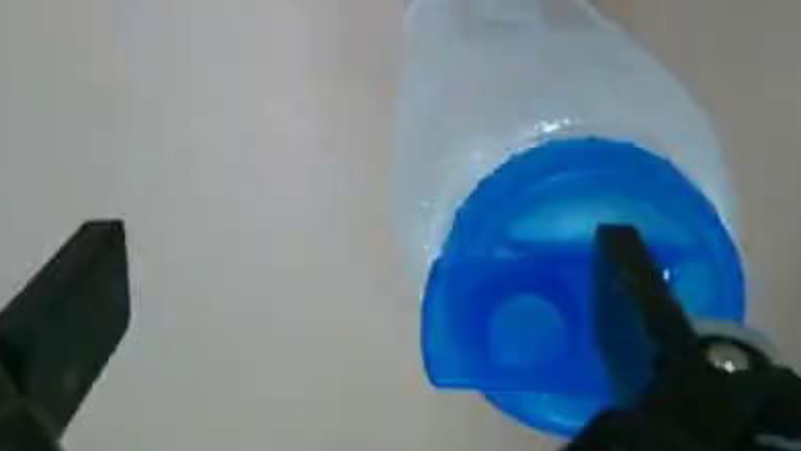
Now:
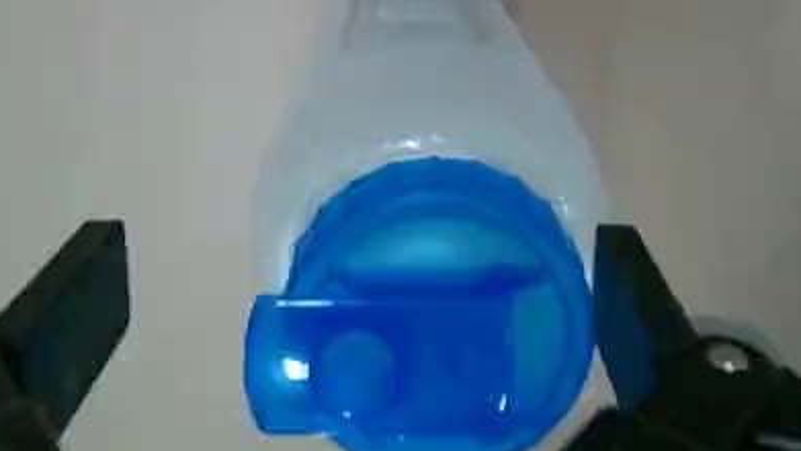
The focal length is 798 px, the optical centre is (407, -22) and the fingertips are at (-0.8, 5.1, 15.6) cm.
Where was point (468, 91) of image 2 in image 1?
[596, 80]
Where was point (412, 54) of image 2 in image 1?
[528, 47]
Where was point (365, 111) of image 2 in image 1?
[511, 97]
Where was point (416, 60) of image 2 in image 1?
[536, 52]
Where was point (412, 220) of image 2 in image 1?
[571, 193]
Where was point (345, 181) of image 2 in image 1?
[502, 159]
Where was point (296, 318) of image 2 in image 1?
[468, 281]
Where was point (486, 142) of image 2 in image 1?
[628, 125]
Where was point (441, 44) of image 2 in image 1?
[551, 38]
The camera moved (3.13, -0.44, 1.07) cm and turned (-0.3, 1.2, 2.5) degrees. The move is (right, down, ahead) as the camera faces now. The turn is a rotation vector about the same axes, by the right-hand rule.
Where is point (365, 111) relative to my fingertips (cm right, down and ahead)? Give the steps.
Same point in image 1: (511, 97)
Lens distortion: small
Without the rotation = (511, 97) rotated by (0.3, -1.2, -2.5) degrees = (499, 88)
Disparity in x = 499 − 365 = 134 px
Pixels from centre = 499 − 407 = 92 px
Depth = (focal length × move right − pixels from centre × move ahead) ÷ disparity = (798 × 3.13 − 92 × 1.07) ÷ 134 = (2497.74 − 98.44) ÷ 134 = 2399.3 ÷ 134 = 17.9 cm
Right of the camera = (x − centre x) × depth ÷ focal length = (365 − 407) × 17.9 ÷ 798 = -0.9 cm
Down from the camera = (y − centre y) × depth ÷ focal length = (111 − (-22)) × 17.9 ÷ 798 = 3.0 cm
Offset = (right, down, depth) − fingertips = (-0.9, 3.0, 17.9) − (-0.8, 5.1, 15.6) = (-0.1, -2.1, 2.3) cm
Between the fingers? no
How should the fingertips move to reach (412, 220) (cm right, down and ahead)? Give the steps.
Same point in image 1: (571, 193)
Lens distortion: small
Without the rotation = (571, 193) rotated by (0.3, -1.2, -2.5) degrees = (563, 181)
Disparity in x = 563 − 412 = 151 px
Pixels from centre = 563 − 407 = 156 px
Depth = (focal length × move right − pixels from centre × move ahead) ÷ disparity = (798 × 3.13 − 156 × 1.07) ÷ 151 = (2497.74 − 166.92) ÷ 151 = 2330.82 ÷ 151 = 15.4 cm
Right of the camera = (x − centre x) × depth ÷ focal length = (412 − 407) × 15.4 ÷ 798 = 0.1 cm
Down from the camera = (y − centre y) × depth ÷ focal length = (220 − (-22)) × 15.4 ÷ 798 = 4.7 cm
Offset = (right, down, depth) − fingertips = (0.1, 4.7, 15.4) − (-0.8, 5.1, 15.6) = (0.9, -0.4, -0.2) cm
Between the fingers? yes
